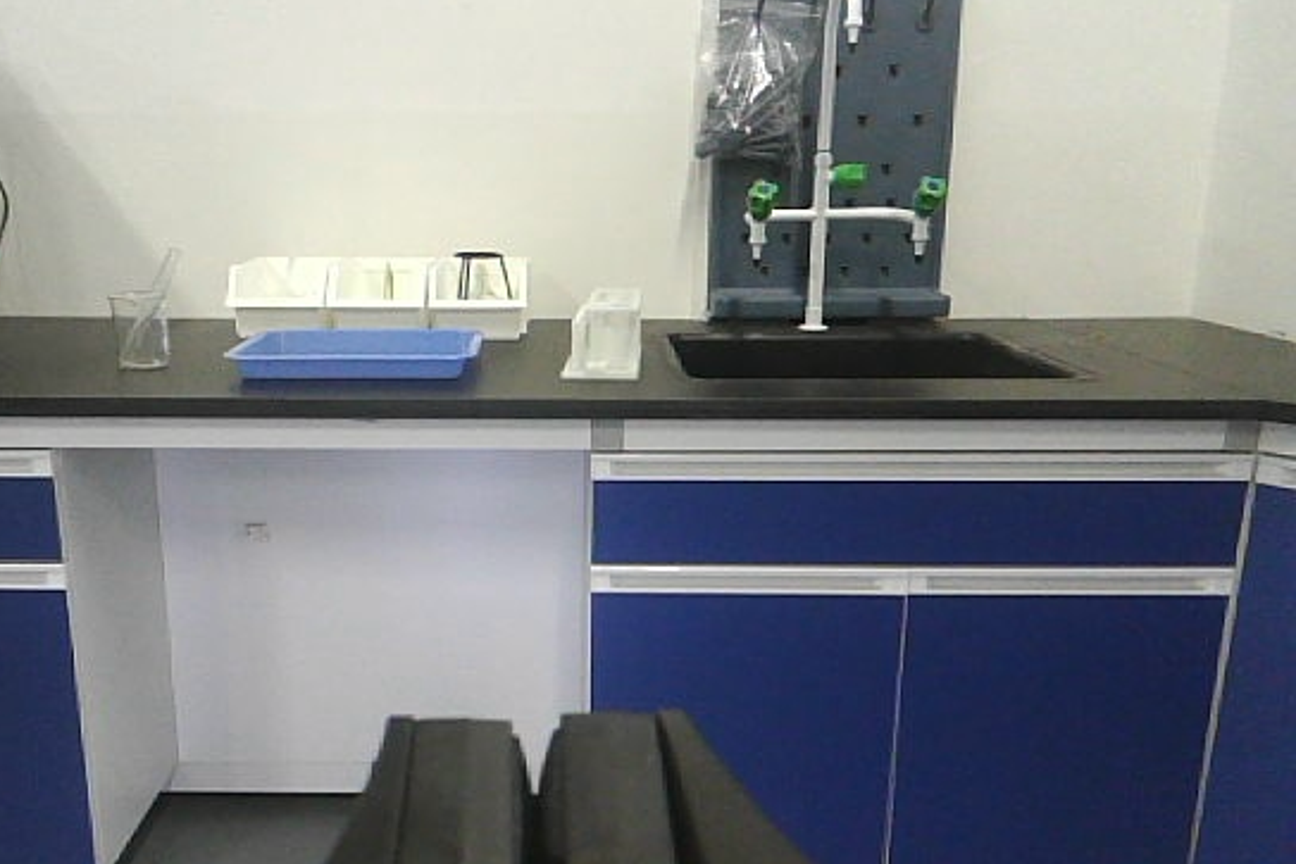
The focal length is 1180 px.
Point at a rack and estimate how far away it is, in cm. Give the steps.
Position in the image: (606, 336)
Edges: (572, 334), (639, 334)
Span in the image = 639 - 572 = 67 px
Physical span ≈ 8.7 cm
Distance = focal length * physical span / span in the image = 1180 * 8.7 / 67 = 153.2 cm
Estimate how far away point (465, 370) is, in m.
1.587
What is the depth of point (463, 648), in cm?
190.2
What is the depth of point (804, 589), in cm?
147.0
